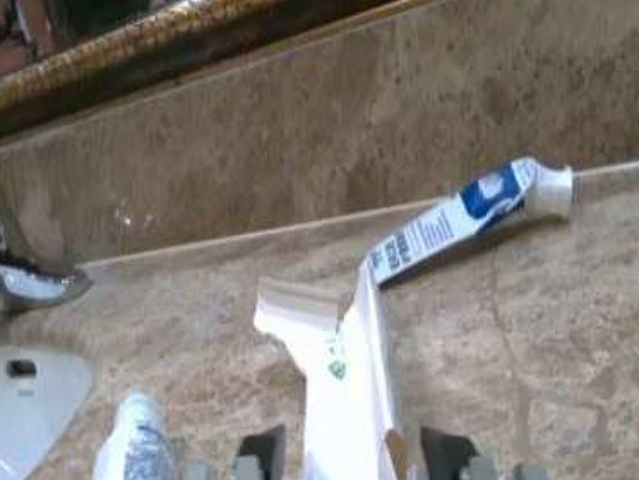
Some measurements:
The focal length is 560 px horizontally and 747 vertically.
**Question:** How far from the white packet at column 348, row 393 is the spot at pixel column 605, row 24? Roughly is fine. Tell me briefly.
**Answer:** I get 30 cm.

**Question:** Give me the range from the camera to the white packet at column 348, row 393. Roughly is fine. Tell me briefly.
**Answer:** I'd estimate 26 cm.

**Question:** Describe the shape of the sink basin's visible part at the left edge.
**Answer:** The visible part of the basin has a rounded, curving edge.

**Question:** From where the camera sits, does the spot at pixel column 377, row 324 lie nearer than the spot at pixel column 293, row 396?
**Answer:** Yep.

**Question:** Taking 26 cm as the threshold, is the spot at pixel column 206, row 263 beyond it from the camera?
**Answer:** Yep.

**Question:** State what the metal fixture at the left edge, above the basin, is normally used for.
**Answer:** It is a faucet, normally used to supply water to the sink.

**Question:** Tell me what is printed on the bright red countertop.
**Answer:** The countertop is brownish beige, not red.

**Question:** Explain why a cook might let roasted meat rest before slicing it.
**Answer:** Resting helps the meat hold on to its juices when it is cut.

